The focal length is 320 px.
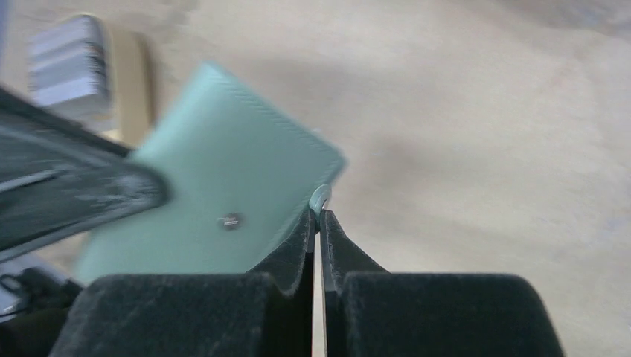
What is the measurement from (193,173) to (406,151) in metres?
0.16

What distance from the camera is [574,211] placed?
202mm

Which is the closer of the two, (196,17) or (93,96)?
(93,96)

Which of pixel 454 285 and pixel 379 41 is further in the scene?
pixel 379 41

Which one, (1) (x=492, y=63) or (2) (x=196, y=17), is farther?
(2) (x=196, y=17)

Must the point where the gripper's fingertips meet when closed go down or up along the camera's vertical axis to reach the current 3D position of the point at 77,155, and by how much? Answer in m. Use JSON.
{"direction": "up", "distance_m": 0.025}

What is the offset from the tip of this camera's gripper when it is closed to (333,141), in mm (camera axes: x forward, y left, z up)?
(108, -11, 49)

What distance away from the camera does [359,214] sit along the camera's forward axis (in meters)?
0.25

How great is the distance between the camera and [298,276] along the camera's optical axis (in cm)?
7.5

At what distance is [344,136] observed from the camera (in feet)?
0.83

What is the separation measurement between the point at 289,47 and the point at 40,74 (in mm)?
238

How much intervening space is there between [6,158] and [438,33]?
9.66 inches

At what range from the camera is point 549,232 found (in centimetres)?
20.7

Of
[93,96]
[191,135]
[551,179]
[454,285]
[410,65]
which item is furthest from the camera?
[93,96]

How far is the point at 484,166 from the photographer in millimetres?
220

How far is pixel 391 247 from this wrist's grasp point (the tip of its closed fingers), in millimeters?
113

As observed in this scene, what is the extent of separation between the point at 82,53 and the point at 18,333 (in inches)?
10.64

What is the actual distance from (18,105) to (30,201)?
3.5 cm

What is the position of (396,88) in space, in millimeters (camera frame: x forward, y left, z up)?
(240, -55, 71)

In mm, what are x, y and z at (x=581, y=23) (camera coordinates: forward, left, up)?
(199, -162, 100)

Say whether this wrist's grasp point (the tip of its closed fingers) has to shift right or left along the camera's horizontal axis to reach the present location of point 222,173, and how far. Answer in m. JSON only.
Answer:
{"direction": "left", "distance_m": 0.038}

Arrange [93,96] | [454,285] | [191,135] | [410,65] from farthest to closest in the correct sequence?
[93,96]
[410,65]
[191,135]
[454,285]

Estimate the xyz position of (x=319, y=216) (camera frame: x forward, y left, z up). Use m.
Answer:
(0.134, 0.001, -0.013)

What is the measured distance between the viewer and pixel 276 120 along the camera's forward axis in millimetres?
128

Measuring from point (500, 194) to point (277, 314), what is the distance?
0.21m

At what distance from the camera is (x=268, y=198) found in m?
0.14

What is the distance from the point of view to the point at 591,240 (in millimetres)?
199
